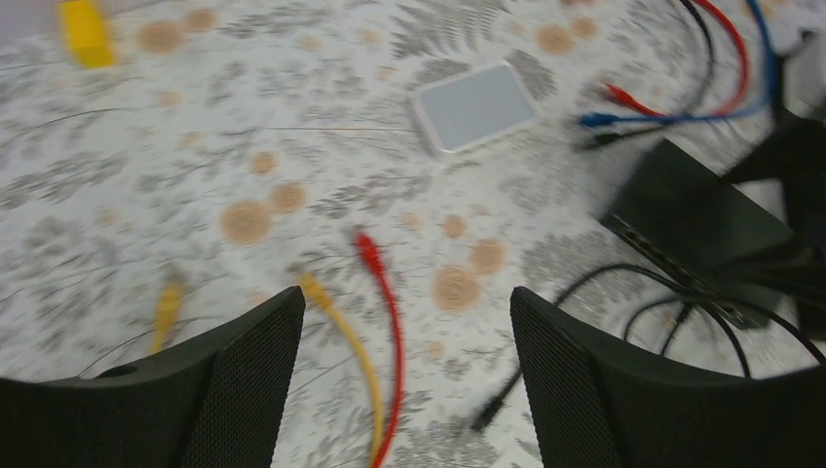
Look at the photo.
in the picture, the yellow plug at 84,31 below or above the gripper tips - Above
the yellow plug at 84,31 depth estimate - 35.9 cm
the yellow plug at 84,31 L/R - Left
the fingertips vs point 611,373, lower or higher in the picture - Higher
